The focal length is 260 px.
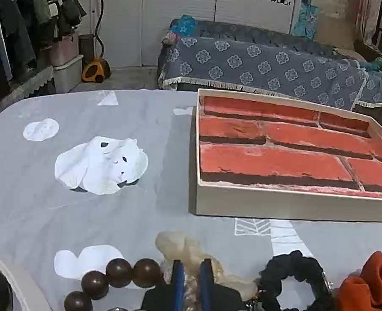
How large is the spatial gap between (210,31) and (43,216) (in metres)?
2.966

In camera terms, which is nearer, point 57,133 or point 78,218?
point 78,218

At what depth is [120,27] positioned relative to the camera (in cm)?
305.0

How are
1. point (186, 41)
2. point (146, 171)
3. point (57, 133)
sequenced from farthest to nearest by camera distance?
1. point (186, 41)
2. point (57, 133)
3. point (146, 171)

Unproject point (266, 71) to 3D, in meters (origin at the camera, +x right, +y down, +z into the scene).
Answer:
(0.441, -0.508, 1.442)

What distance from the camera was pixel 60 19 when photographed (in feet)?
6.107

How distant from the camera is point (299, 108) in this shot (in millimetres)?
412

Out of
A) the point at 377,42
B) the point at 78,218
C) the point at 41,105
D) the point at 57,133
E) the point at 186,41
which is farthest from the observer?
the point at 377,42

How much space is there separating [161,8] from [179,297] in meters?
3.495

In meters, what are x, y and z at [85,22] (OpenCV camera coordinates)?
(-1.335, -1.779, 2.878)

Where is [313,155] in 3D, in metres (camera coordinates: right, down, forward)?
(0.163, -0.005, 0.322)

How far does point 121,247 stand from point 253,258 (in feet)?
0.345

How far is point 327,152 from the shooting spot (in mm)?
334

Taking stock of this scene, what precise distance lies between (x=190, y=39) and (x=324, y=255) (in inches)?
54.04

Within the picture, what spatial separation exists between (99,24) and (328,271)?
3619 mm

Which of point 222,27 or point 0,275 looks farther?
point 222,27

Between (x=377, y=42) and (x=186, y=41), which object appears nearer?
(x=186, y=41)

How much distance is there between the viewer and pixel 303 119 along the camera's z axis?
416 millimetres

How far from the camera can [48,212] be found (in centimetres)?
21.2

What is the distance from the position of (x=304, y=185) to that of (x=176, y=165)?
14.4 centimetres

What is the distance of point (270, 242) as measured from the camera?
20.2 centimetres

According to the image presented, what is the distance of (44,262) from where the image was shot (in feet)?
0.547

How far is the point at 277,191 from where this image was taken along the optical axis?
0.673 feet
